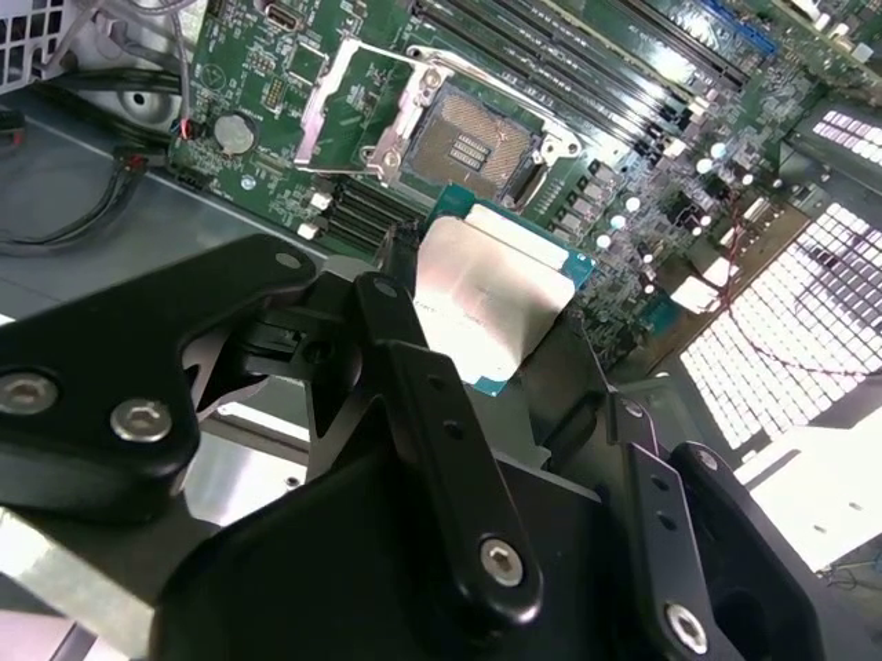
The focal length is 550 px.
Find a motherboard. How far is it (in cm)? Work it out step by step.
Position in the image: (613, 123)
Endpoints: (200, 183), (779, 183)
Span in pixels = 779 - 200 = 579 px
Physical span ~ 31.6 cm
Distance = focal length * physical span / span in pixels = 550 * 31.6 / 579 = 30.0 cm
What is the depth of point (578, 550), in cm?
8.2
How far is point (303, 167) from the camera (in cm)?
24.6
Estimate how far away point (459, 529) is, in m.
0.064
